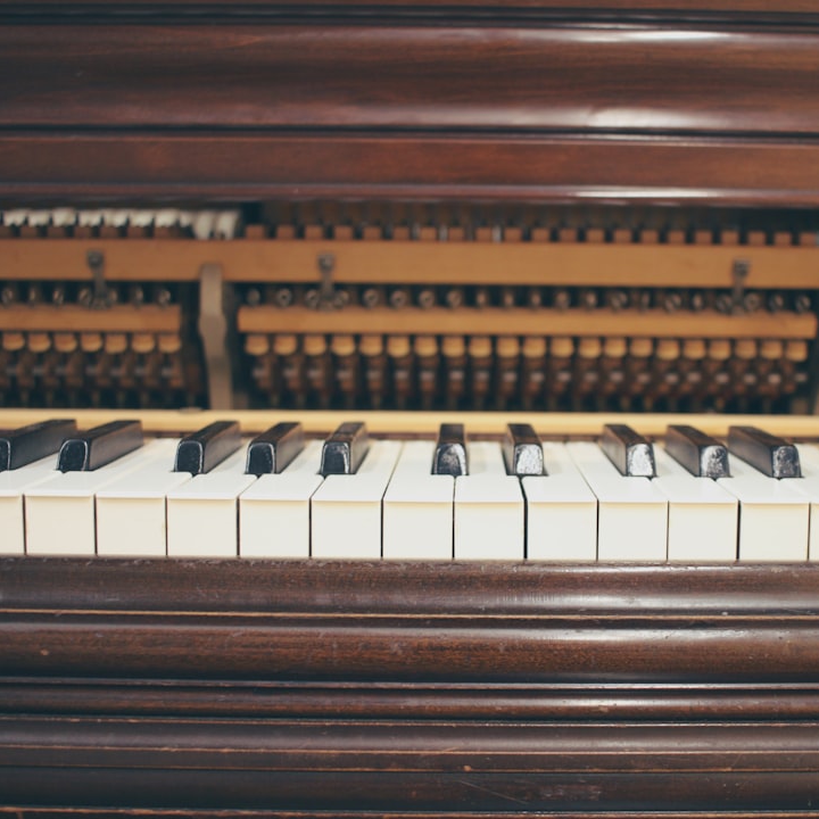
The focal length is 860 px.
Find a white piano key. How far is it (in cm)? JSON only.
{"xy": [79, 504], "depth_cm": 32.1}
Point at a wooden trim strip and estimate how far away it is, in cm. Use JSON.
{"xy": [523, 322], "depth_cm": 44.6}
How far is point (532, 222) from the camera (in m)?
0.47
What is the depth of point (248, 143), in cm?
38.9
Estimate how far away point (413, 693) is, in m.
0.32
